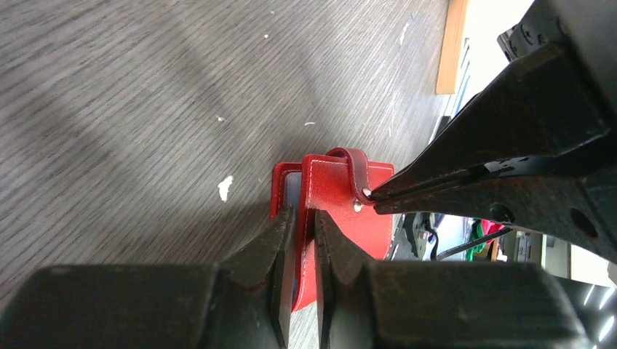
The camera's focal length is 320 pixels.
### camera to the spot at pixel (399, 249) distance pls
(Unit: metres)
Approximately 0.325 m.

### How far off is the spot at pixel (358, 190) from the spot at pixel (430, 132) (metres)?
Just about 0.261 m.

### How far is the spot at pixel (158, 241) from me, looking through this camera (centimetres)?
The camera is 10.4 cm from the spot at pixel (158, 241).

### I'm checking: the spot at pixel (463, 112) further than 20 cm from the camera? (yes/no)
No.

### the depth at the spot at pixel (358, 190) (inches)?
It's 6.6 in away.

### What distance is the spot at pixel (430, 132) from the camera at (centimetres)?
Approximately 39.0 cm.

